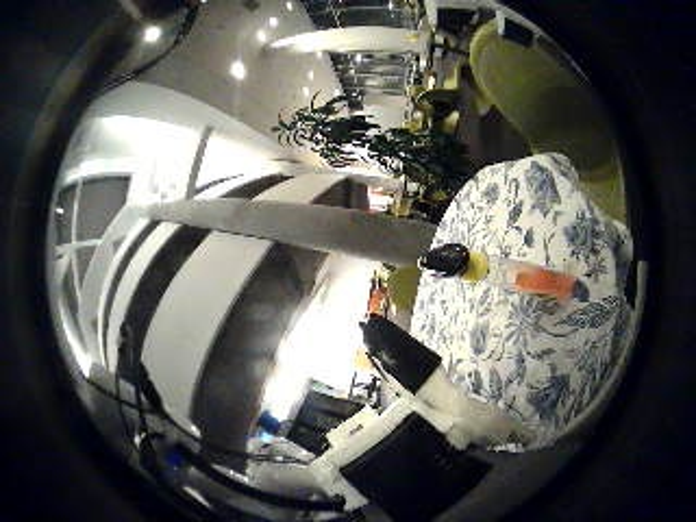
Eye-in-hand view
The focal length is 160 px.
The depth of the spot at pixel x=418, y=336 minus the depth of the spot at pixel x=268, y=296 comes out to -5.1 ft.
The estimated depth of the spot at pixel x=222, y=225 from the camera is 7.4 ft.
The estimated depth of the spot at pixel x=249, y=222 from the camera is 7.1 ft.
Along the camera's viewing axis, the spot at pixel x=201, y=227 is 8.1 ft out.
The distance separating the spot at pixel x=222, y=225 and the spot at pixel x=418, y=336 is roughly 9.7 ft.
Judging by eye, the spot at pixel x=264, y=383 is 7.6 ft from the camera.
